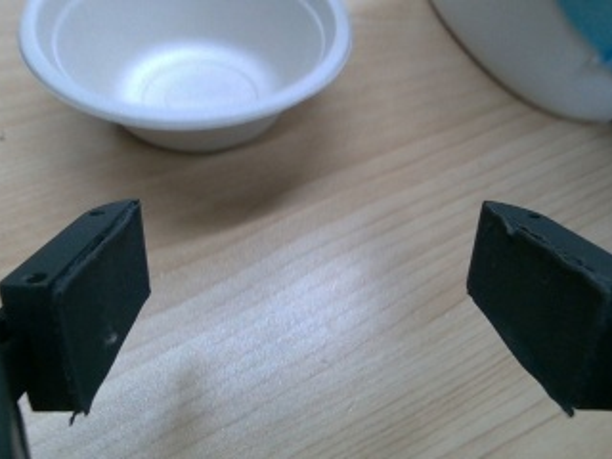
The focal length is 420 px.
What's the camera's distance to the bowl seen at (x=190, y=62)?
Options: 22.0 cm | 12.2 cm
22.0 cm
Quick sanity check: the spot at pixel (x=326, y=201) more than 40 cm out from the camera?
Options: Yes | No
No
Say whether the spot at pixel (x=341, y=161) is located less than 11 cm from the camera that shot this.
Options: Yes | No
No
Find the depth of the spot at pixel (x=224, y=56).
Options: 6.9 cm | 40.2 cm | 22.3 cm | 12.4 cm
22.3 cm
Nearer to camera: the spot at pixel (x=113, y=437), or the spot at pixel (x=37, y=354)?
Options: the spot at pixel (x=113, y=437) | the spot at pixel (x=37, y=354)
the spot at pixel (x=37, y=354)
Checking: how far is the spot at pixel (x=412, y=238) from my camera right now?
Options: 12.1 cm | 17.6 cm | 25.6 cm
17.6 cm
